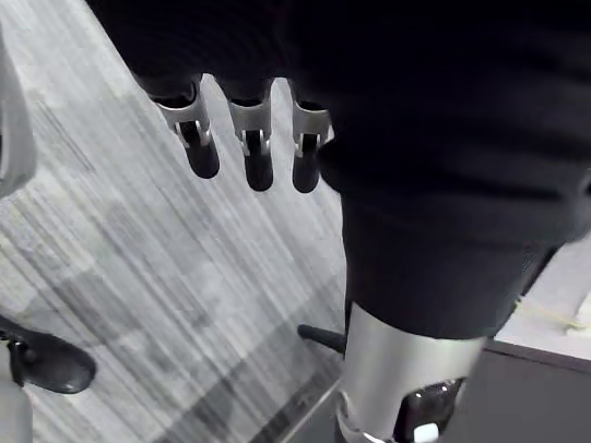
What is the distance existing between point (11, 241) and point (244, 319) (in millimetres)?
382

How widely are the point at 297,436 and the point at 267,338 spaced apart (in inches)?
11.97

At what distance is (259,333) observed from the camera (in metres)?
0.68

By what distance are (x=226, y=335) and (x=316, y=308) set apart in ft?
0.66

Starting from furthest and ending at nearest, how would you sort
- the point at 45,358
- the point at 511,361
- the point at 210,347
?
the point at 210,347
the point at 45,358
the point at 511,361

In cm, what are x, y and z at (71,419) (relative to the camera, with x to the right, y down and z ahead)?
(-34.9, 31.1, 53.2)

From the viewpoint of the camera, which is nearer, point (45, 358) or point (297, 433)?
point (297, 433)

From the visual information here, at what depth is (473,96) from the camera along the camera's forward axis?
0.04 m

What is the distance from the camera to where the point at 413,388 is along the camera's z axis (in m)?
0.08

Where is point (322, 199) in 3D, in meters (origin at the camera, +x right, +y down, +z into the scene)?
(0.062, -0.050, 0.743)

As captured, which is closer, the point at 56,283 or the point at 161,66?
the point at 161,66

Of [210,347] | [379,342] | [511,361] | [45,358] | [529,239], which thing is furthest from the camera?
[210,347]

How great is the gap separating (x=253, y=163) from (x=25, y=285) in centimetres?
51.8

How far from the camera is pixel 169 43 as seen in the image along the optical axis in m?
0.07

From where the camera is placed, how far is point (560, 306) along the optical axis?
2.563 ft

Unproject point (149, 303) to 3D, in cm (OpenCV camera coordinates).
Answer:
(-25.2, 14.4, 58.9)

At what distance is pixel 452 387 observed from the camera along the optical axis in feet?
0.26

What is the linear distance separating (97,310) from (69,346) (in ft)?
0.20

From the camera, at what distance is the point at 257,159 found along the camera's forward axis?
17.7cm

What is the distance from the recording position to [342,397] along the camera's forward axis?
3.70 inches

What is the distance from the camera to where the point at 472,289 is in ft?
0.20

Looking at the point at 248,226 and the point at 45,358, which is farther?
the point at 248,226

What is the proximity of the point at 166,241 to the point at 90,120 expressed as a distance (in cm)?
22.3
